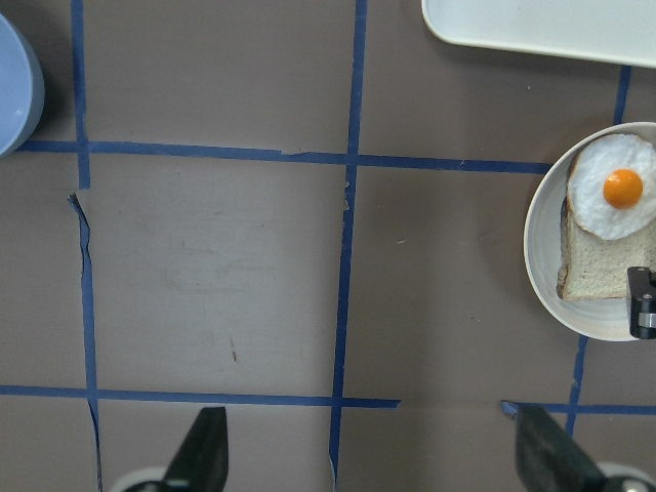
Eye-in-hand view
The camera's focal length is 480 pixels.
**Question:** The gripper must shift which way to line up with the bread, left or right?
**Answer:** right

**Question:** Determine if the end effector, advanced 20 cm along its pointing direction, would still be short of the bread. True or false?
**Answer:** True.

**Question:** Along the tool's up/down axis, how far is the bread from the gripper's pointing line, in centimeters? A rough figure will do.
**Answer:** up 1

